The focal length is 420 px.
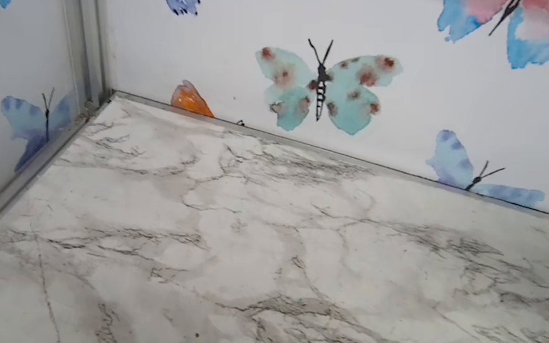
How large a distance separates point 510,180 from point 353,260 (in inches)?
9.17

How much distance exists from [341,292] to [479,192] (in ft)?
0.82

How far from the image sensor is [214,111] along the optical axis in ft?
1.72

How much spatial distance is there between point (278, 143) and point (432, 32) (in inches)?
6.98

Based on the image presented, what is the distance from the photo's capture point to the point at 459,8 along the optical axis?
413 millimetres

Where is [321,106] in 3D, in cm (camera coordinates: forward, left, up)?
(49.2, -5.0, 6.7)

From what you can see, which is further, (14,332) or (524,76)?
(524,76)

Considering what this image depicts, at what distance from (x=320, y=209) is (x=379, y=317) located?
0.366 ft

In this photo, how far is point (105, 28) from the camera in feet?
1.62

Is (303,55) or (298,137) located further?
(298,137)

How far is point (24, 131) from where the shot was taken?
446 millimetres

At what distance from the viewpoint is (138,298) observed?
11.92 inches

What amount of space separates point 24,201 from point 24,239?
0.04 metres

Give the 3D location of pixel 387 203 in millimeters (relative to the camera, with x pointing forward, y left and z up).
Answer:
(436, -110, -32)

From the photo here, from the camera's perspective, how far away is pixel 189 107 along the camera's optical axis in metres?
0.53

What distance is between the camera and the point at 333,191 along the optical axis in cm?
43.3

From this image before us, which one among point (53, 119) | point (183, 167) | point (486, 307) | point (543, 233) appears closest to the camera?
point (486, 307)

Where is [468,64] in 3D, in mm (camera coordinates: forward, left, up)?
(438, -183, 94)

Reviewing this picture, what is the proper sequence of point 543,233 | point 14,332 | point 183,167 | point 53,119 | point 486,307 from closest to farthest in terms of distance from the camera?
point 14,332 → point 486,307 → point 183,167 → point 543,233 → point 53,119

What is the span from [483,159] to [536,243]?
3.85 inches

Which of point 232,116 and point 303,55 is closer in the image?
point 303,55

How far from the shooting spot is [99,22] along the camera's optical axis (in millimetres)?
489

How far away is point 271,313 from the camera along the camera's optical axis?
31.7 centimetres
